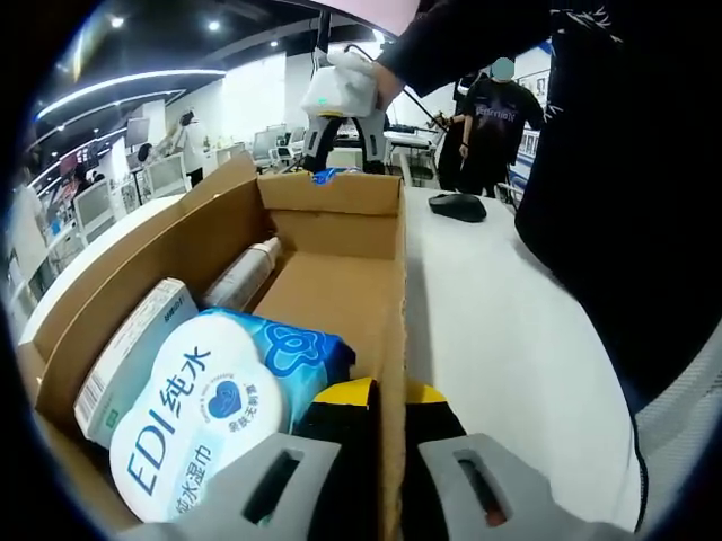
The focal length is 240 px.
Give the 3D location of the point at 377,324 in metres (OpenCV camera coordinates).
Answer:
(0.002, 0.038, 0.180)

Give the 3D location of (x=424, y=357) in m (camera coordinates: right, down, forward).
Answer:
(0.035, 0.058, 0.157)

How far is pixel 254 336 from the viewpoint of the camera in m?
0.099

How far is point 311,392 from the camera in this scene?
0.272 ft

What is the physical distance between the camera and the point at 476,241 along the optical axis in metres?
0.303

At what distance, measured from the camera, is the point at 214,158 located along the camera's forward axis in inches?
113.38

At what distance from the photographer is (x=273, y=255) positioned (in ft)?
0.711

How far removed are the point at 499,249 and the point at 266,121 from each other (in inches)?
183.29

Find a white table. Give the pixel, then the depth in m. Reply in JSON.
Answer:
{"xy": [496, 327], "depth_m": 0.179}

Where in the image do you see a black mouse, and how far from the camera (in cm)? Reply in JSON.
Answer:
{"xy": [457, 206], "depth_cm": 35.4}

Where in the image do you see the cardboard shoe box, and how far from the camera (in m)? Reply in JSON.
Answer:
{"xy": [339, 214], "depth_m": 0.226}

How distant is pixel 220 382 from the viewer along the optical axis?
0.226ft

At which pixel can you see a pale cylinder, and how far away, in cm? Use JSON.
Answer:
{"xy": [243, 276], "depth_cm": 17.5}

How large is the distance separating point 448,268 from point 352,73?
0.228m

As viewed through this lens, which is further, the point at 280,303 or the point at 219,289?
the point at 280,303

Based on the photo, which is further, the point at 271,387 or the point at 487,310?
the point at 487,310

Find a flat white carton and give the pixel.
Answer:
(130, 355)

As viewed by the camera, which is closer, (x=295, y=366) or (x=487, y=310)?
(x=295, y=366)

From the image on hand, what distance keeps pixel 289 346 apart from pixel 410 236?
9.28 inches

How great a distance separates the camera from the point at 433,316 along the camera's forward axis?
0.190m

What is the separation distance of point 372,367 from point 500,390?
9.0cm

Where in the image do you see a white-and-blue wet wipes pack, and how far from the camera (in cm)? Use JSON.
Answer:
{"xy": [214, 406], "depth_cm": 6.1}

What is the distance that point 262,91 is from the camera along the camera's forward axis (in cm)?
307.9
